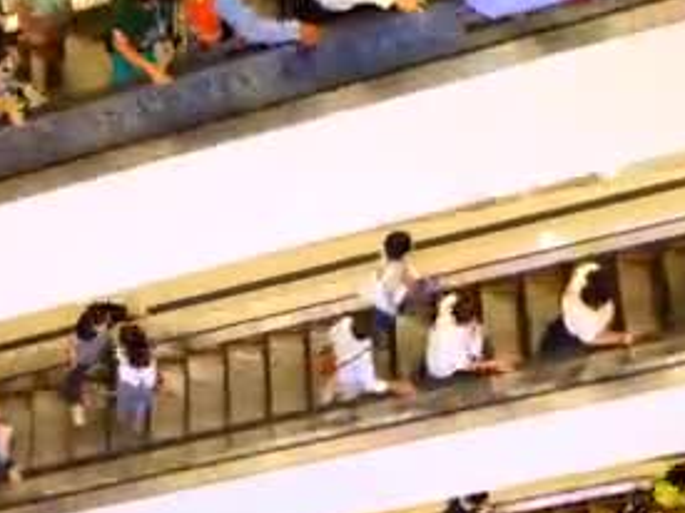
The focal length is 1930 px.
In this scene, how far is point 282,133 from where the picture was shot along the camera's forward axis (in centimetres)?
922

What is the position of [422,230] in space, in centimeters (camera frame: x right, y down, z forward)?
(48, -16, 1178)

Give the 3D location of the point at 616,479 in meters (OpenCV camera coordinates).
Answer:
(1.88, 1.53, 13.48)

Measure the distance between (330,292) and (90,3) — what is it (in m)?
2.74

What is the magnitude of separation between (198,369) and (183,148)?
3.02 metres

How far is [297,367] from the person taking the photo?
1184 cm

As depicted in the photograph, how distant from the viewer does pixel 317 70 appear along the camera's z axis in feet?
29.5

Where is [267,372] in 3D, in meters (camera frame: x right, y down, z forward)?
(-0.46, 0.72, 11.93)

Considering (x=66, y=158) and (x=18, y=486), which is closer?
(x=66, y=158)

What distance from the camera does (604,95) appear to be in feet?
29.7

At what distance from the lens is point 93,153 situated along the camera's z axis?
945cm

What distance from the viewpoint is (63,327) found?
12.8 m

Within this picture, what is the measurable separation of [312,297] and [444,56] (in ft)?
11.2

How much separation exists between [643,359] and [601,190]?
1.23m

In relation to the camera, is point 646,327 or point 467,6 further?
point 646,327

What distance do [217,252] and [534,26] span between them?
2219mm

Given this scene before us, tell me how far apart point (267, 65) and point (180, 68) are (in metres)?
0.41

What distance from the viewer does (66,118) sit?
9.33 m

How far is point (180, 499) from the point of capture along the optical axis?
37.9 ft

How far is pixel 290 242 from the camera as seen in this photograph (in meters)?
10.0

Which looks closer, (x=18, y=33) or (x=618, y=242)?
(x=18, y=33)
